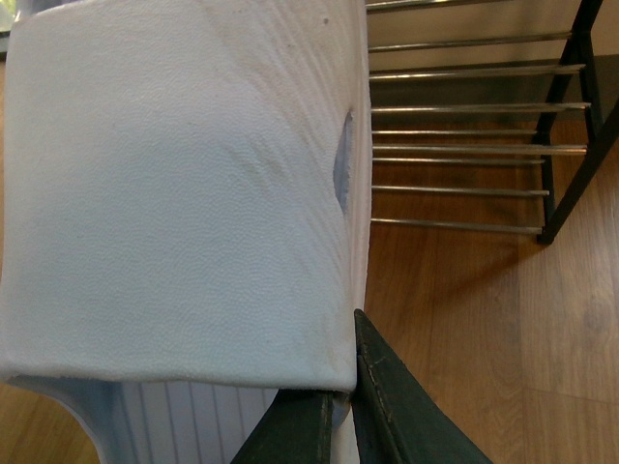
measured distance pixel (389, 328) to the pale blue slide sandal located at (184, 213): 19 inches
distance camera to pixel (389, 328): 21 inches
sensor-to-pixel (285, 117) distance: 3 inches
